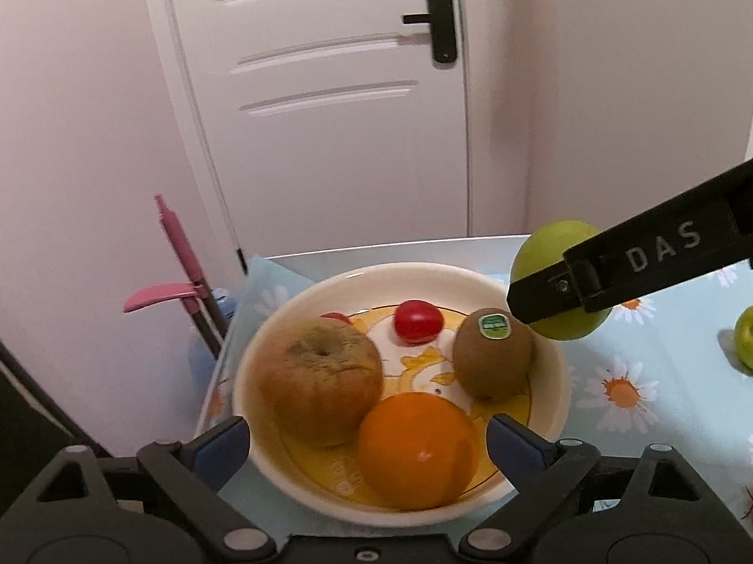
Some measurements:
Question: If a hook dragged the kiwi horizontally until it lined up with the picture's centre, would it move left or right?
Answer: Left

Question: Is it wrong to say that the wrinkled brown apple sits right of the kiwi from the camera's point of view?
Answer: Yes

